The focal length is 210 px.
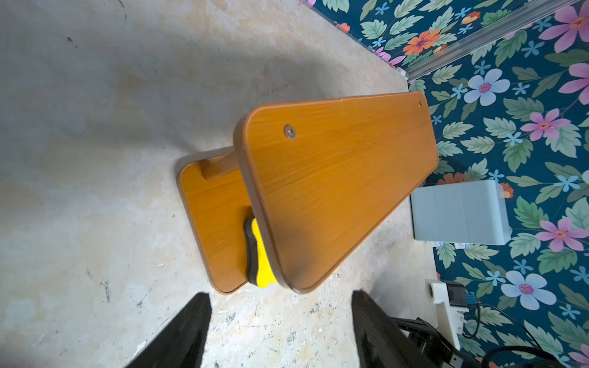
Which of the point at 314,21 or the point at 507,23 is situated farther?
the point at 507,23

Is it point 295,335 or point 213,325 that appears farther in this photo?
point 295,335

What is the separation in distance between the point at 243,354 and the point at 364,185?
0.22 metres

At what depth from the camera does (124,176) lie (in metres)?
0.18

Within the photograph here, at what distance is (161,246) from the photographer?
0.20m

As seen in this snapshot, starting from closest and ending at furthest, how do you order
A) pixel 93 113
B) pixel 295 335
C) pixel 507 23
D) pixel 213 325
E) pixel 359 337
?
1. pixel 359 337
2. pixel 93 113
3. pixel 213 325
4. pixel 295 335
5. pixel 507 23

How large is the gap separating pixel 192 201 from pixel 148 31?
0.17 m

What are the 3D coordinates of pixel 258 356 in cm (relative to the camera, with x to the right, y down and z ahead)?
(-3.1, 19.0, 24.3)

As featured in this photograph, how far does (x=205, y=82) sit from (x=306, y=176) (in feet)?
0.64

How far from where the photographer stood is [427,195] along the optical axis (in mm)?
543

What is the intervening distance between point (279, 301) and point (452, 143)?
700mm

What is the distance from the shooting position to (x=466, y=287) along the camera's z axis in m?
0.63

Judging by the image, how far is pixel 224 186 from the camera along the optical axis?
0.23m

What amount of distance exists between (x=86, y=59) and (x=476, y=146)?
0.85 metres

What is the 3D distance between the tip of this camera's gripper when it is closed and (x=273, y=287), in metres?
0.19

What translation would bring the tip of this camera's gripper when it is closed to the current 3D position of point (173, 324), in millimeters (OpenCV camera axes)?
(-40, -4, -22)

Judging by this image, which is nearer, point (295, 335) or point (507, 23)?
point (295, 335)

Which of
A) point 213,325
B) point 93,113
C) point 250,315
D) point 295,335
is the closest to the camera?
point 93,113

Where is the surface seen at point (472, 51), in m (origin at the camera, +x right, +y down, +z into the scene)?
(0.534, -0.357, 0.585)

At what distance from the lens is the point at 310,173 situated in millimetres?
128

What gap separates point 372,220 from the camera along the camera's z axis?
0.543 ft

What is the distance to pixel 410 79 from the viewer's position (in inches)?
27.32

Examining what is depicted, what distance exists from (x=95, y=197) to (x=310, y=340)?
304mm

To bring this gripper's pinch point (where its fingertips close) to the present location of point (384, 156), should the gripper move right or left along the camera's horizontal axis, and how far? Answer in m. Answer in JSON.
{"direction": "right", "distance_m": 0.093}

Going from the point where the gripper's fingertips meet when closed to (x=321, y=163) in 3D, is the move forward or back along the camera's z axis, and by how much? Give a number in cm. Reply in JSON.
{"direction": "forward", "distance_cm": 4.0}

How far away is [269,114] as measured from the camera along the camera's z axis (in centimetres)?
11.3

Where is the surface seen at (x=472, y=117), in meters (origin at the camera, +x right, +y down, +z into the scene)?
(0.552, -0.188, 0.603)
